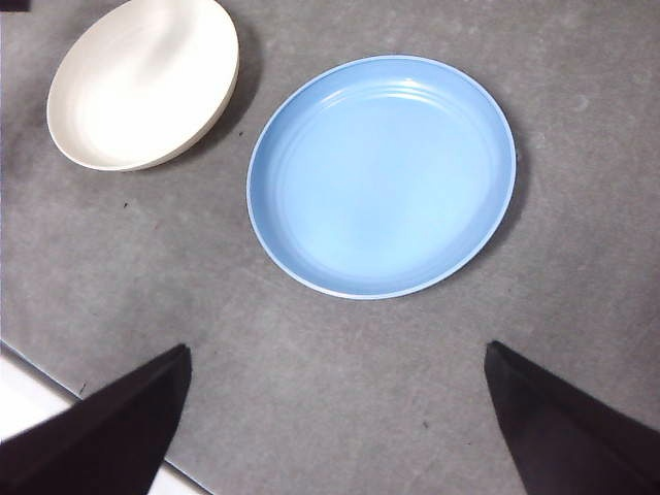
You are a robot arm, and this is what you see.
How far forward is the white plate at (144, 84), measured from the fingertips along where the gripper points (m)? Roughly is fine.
~0.38 meters

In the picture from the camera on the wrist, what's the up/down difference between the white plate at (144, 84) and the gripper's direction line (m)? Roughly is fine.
Up: 0.05 meters

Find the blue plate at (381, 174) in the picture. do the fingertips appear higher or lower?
Lower

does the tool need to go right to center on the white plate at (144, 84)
No

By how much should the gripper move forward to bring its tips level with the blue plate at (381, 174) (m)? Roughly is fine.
~0.25 meters

